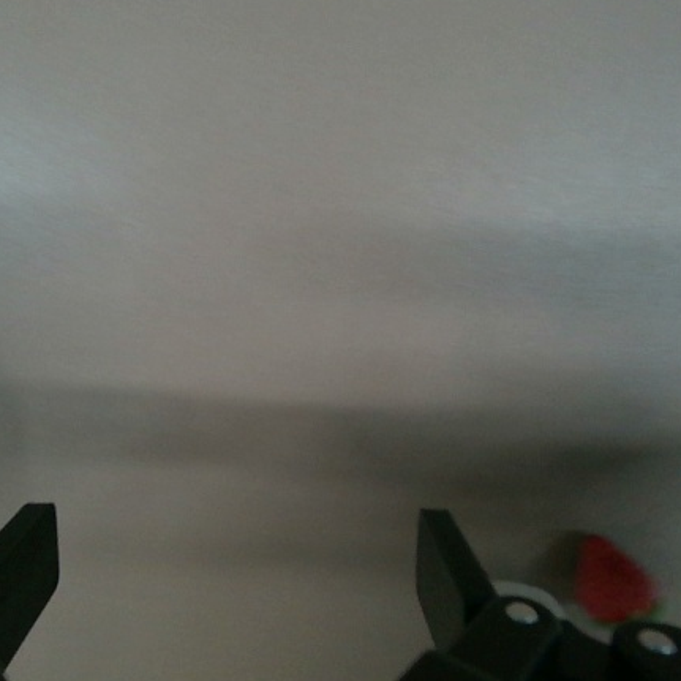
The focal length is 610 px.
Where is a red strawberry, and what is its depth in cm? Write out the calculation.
Pixel: (613, 588)
Endpoints: (584, 607), (632, 559)
Apparent span = sqrt((632 - 584)^2 + (607 - 559)^2) = 68 px
Physical span ≈ 3.0 cm
Distance from the camera = focal length * physical span / apparent span = 610 * 3.0 / 68 = 26.9 cm
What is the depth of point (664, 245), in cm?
25.2
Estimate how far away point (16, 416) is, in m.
0.262
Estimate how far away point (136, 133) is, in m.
0.245
